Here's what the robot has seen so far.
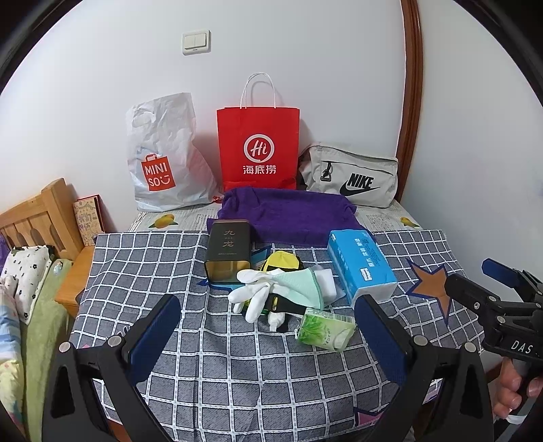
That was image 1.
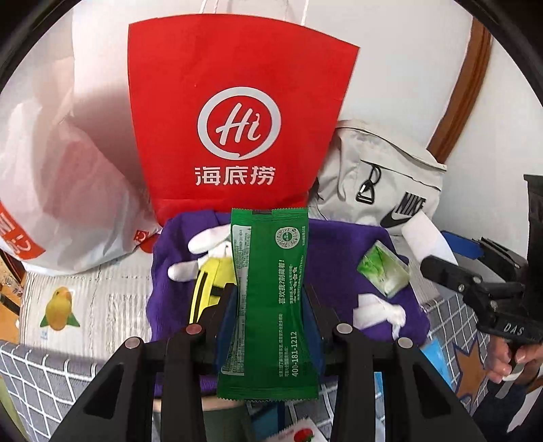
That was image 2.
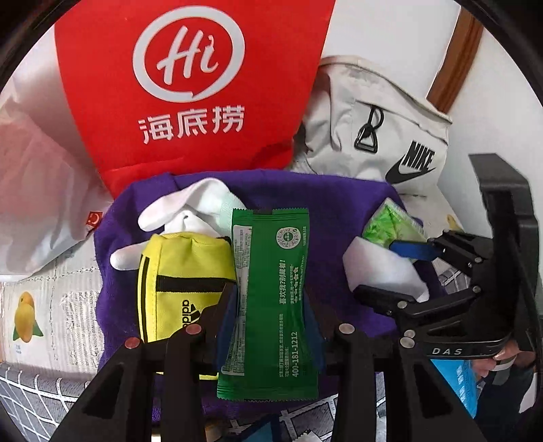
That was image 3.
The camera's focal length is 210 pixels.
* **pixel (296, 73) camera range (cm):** 14.1
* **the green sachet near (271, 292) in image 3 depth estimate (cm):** 11.6
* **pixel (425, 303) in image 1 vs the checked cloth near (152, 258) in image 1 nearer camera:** pixel (425, 303) in image 1
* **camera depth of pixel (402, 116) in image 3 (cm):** 20.3
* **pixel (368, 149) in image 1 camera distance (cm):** 70.9
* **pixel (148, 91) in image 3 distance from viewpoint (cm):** 11.5
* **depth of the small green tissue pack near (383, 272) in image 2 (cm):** 26.2
